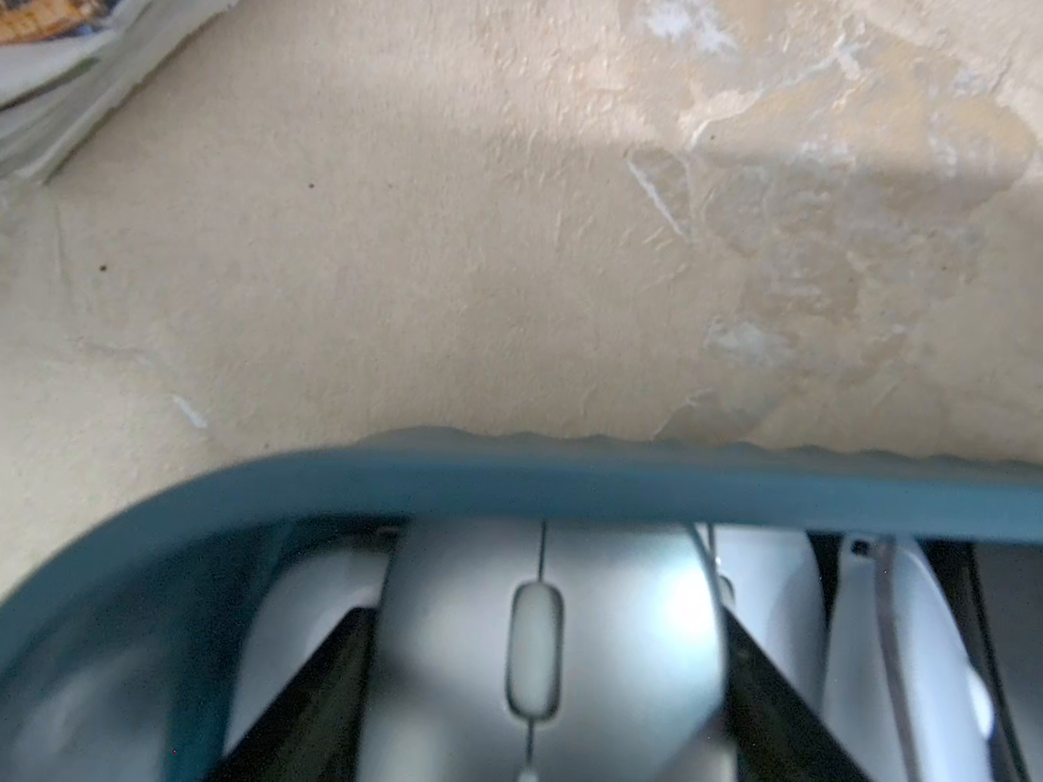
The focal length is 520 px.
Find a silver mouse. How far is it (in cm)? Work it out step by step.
Location: (577, 688)
Endpoints: (371, 667), (725, 667)
Span in pixels = 725 - 371 = 354 px
Actual span ≈ 4.7 cm
Distance = focal length · actual span / span in pixels = 520 · 4.7 / 354 = 6.9 cm
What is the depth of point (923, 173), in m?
0.107
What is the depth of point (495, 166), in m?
0.103
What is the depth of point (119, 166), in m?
0.100
